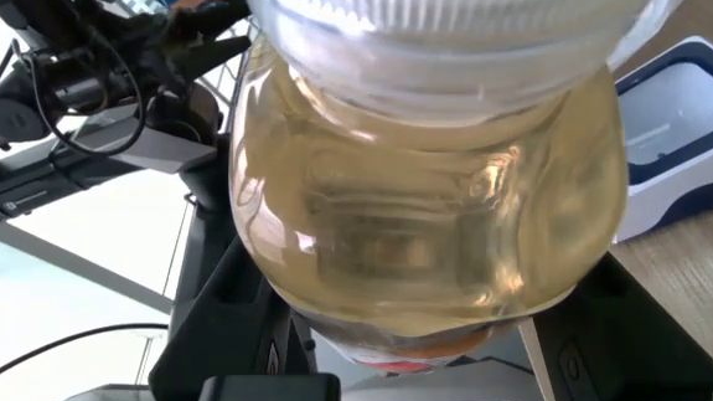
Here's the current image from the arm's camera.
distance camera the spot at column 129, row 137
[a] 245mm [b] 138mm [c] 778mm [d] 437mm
d
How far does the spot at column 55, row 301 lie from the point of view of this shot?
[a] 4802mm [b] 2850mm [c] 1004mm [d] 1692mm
d
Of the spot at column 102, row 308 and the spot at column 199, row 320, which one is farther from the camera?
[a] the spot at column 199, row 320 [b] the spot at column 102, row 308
b
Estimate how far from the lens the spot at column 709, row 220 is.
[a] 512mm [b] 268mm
b
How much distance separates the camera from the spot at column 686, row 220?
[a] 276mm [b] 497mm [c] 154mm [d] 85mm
a
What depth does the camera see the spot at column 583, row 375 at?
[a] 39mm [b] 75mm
b
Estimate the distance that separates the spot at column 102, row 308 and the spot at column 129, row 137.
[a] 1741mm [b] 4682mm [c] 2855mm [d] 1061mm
a
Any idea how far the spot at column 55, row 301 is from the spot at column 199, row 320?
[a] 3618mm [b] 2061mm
b
